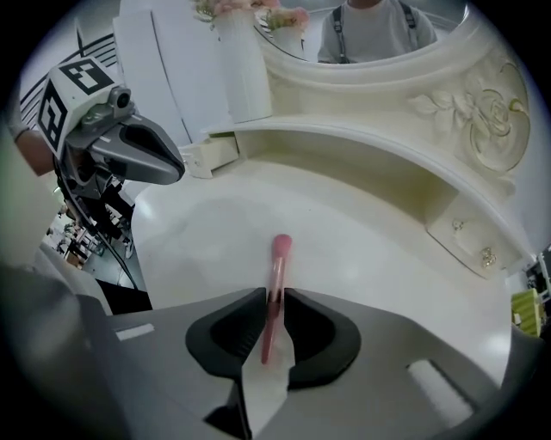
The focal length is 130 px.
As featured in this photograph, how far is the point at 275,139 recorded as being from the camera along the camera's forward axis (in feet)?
1.02

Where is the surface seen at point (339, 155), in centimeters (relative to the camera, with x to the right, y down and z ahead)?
(13.4, -14.0, 23.9)

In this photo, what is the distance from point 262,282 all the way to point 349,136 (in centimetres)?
18.9

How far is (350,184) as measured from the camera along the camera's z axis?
207 millimetres

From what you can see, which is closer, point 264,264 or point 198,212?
point 264,264

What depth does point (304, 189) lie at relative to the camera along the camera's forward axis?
209 mm

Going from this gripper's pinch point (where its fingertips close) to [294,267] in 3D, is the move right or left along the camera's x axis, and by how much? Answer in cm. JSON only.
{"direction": "right", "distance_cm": 2.6}

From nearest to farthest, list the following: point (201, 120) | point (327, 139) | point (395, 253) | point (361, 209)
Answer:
point (395, 253), point (361, 209), point (327, 139), point (201, 120)

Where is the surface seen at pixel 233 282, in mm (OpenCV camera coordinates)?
(-43, 61, 122)

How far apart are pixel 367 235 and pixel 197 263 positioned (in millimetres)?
210

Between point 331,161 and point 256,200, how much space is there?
0.629ft

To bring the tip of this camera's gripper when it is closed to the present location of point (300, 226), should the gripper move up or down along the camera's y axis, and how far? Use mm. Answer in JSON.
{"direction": "up", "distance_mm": 48}

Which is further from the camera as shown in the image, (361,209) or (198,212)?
(198,212)

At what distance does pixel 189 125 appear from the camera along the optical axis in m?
0.68

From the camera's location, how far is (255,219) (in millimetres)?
176

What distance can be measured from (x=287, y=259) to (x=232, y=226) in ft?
0.29

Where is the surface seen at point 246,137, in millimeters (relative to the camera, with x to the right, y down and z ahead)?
(-71, -209, 280)

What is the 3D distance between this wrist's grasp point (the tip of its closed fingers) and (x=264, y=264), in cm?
2.8

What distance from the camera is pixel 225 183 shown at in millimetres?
250

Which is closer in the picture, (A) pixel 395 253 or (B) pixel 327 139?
(A) pixel 395 253

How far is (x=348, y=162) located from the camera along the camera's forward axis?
0.769 ft

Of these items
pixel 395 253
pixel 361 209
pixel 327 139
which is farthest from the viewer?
pixel 327 139

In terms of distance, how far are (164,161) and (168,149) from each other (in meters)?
0.02

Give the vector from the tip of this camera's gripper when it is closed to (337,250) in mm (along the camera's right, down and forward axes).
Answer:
(75, -22, 27)

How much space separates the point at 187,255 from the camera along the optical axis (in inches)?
5.82

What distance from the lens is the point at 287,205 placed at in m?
0.19

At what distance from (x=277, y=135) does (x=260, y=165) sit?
106 mm
